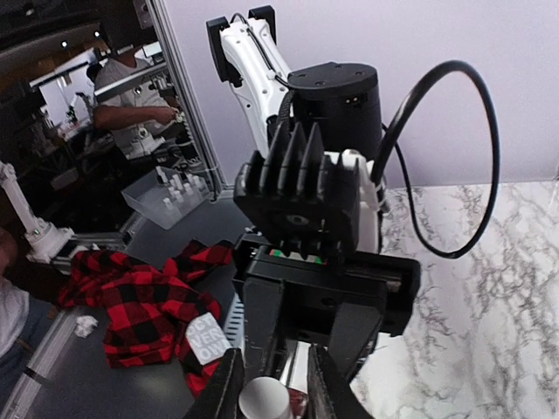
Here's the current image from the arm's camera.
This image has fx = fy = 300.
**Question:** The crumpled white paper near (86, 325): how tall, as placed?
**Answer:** ~2.1 cm.

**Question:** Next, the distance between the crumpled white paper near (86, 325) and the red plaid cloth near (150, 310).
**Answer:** ~19.9 cm.

